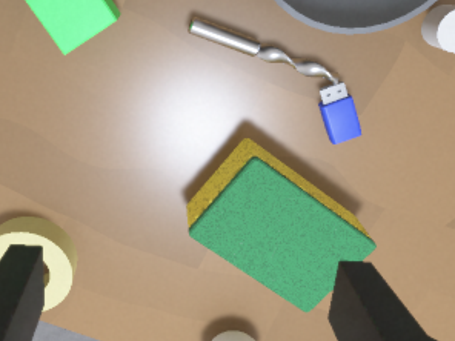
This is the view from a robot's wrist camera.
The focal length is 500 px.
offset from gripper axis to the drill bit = Right 4.3 centimeters / up 3.7 centimeters
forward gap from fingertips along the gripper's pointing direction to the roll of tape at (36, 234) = 14.7 centimeters
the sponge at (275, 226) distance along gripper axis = 13.3 centimeters
